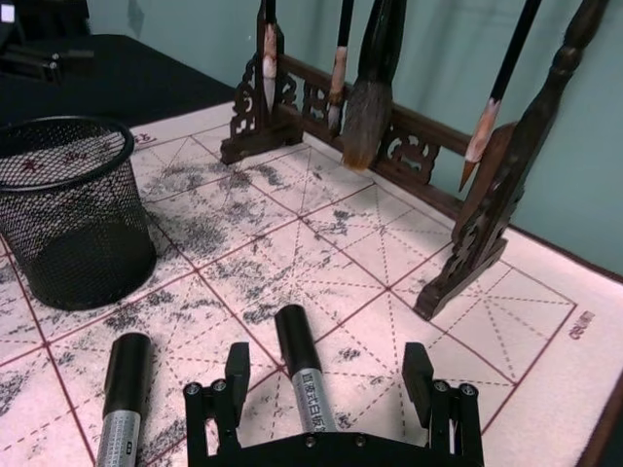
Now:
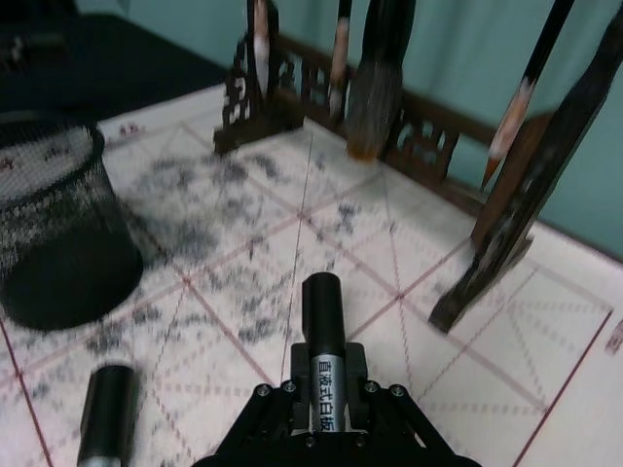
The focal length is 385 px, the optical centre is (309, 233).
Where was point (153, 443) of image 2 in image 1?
[167, 403]
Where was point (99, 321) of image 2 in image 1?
[117, 303]
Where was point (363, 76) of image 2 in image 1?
[358, 93]
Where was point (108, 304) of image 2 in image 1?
[125, 289]
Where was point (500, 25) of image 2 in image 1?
[479, 57]
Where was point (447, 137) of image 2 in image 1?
[430, 149]
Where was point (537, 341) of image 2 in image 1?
[509, 328]
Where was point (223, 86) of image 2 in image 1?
[230, 103]
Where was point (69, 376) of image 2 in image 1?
[91, 347]
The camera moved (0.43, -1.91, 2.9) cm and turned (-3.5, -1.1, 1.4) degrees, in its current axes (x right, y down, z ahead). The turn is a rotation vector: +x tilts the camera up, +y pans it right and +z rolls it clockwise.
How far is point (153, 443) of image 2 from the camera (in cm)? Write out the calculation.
In image 1: (167, 403)
Lens distortion: small
Without the rotation = (167, 403) rotated by (3.5, 1.1, -1.4) degrees = (182, 378)
Shift in y = 378 - 443 = -65 px
Pixels from centre = 378 - 233 = 145 px
Depth = (focal length × move down - pixels from centre × move ahead) / shift = (385 × (-1.91) - 145 × 2.9) / (-65) = (-735.35 - 420.5) / (-65) = -1155.85 / (-65) = 17.8 cm
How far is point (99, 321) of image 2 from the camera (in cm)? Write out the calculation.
In image 1: (117, 303)
Lens distortion: small
Without the rotation = (117, 303) rotated by (3.5, 1.1, -1.4) degrees = (129, 283)
Shift in y = 283 - 321 = -38 px
Pixels from centre = 283 - 233 = 50 px
Depth = (focal length × move down - pixels from centre × move ahead) / shift = (385 × (-1.91) - 50 × 2.9) / (-38) = (-735.35 - 145) / (-38) = -880.35 / (-38) = 23.2 cm
